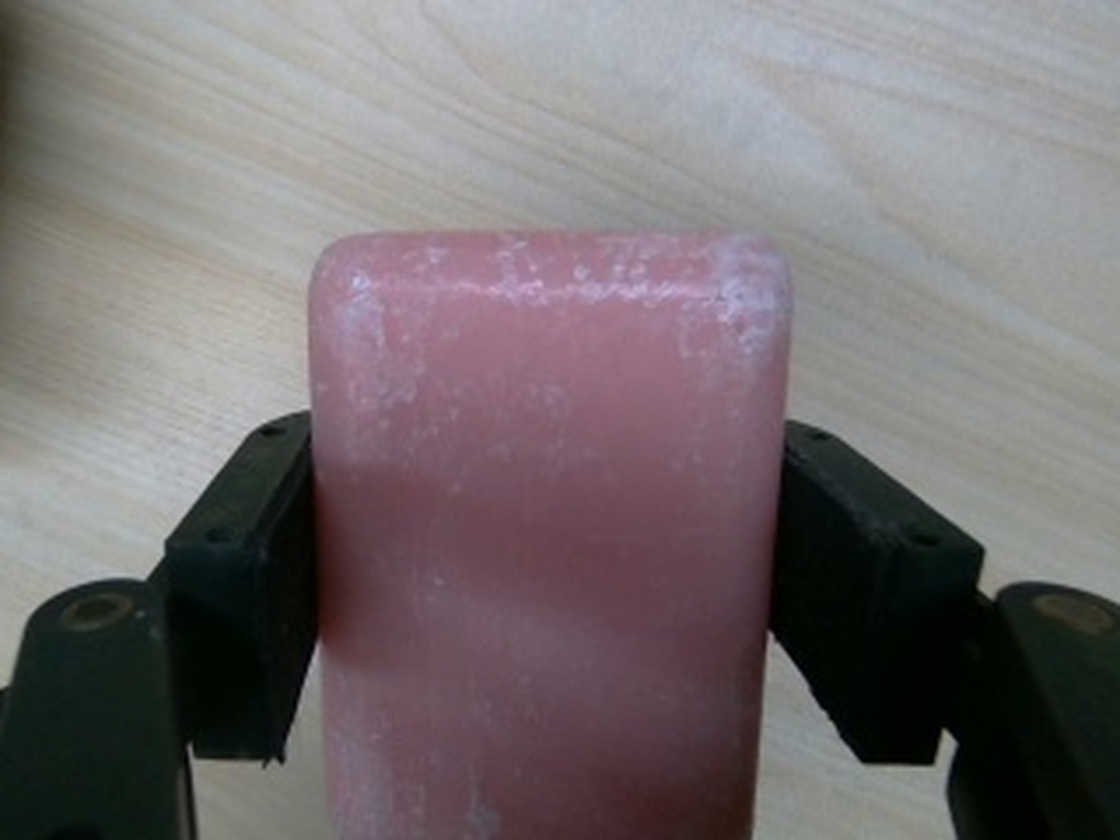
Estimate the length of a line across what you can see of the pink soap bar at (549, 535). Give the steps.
Physical size ≈ 4.9 cm
Edge pixels: (320, 535), (771, 535)
Size in the image = 771 - 320 = 451 px
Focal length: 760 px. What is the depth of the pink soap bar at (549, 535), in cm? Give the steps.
Distance from the camera = focal length * physical size / size in the image = 760 * 4.9 / 451 = 8.3 cm
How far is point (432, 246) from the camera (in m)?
0.08
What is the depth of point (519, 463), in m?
0.08
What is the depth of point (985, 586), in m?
0.15
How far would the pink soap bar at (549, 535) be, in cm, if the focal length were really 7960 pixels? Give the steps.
Distance from the camera = focal length * physical size / size in the image = 7960 * 4.9 / 451 = 86.5 cm
